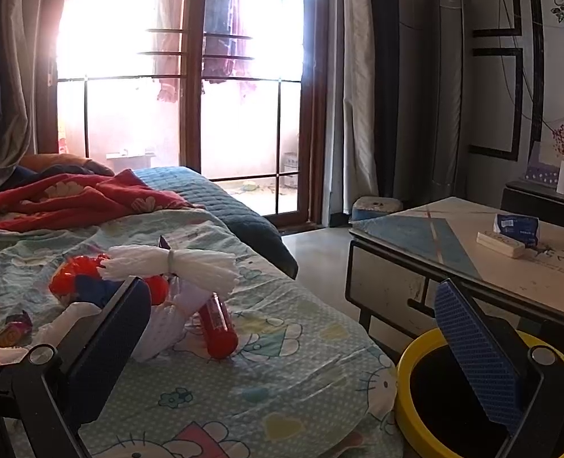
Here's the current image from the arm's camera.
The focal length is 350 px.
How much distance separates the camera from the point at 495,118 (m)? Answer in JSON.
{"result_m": 2.10}
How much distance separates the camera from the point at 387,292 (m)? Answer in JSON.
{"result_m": 1.04}
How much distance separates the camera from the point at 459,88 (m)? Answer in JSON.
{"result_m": 2.02}
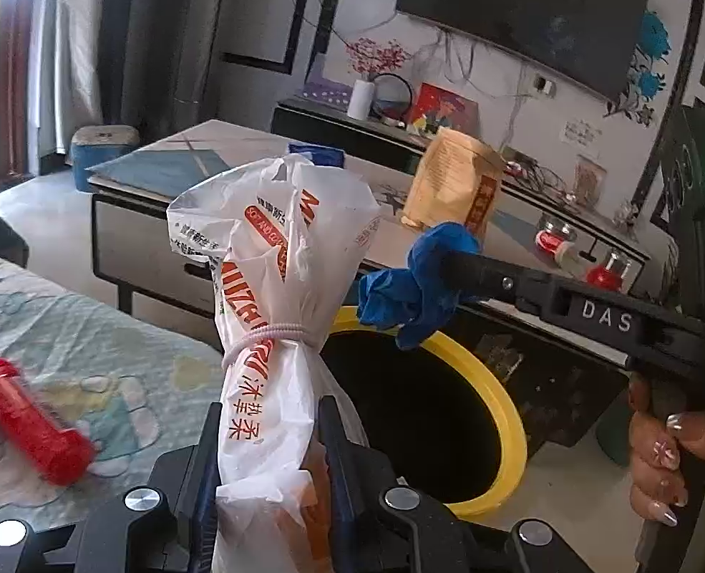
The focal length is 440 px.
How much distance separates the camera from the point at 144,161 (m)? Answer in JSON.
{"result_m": 0.96}
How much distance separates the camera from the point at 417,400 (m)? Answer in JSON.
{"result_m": 0.54}
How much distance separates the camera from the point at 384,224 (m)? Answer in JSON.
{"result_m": 1.01}
